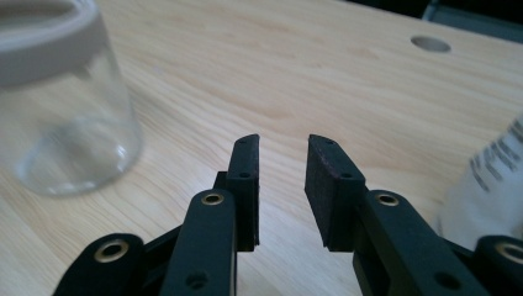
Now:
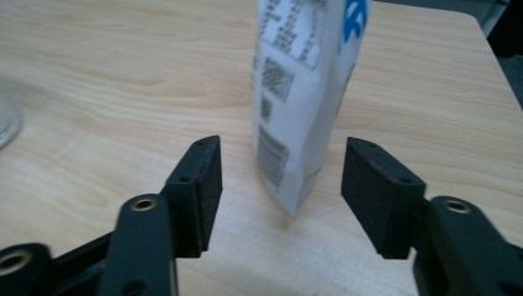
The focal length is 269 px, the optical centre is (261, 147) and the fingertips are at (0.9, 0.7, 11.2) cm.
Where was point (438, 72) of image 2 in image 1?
out of view
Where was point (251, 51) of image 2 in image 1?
[384, 91]
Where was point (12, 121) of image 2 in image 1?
[132, 137]
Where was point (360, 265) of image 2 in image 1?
out of view
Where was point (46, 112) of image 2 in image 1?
[165, 134]
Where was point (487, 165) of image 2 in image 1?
out of view
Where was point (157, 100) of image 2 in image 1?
[286, 141]
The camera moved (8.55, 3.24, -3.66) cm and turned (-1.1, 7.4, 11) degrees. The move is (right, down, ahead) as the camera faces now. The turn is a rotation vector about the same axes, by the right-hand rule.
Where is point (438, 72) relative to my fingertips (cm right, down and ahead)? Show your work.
Match in image 1: out of view, so can't triangulate
Depth by eye ~ 28.6 cm
Right of the camera ~ 19.1 cm
Down from the camera ~ -8.1 cm
From the fingertips = (right, down, depth) - fingertips = (19.1, -8.1, 28.6) - (0.9, 0.7, 11.2) = (18.2, -8.8, 17.4) cm
Is that point where the fingertips would close? no
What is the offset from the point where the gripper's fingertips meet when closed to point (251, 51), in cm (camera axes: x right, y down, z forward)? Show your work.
Match in image 1: (384, 91)
Lens distortion: small
Without the rotation = (384, 91) rotated by (1.1, -7.4, -11) degrees = (332, 70)
Disparity in x = 332 - 251 = 81 px
Pixels from centre = 332 - 261 = 71 px
Depth = (focal length * move right - pixels from centre * move ahead) / disparity = (269 * 8.55 - 71 * (-3.66)) / 81 = (2299.95 - (-259.86)) / 81 = 2559.81 / 81 = 31.6 cm
Right of the camera = (x - centre x) * depth / focal length = (251 - 261) * 31.6 / 269 = -1.2 cm
Down from the camera = (y - centre y) * depth / focal length = (51 - 147) * 31.6 / 269 = -11.3 cm
From the fingertips = (right, down, depth) - fingertips = (-1.2, -11.3, 31.6) - (0.9, 0.7, 11.2) = (-2.1, -12.0, 20.4) cm
Is that point where the fingertips would close? no
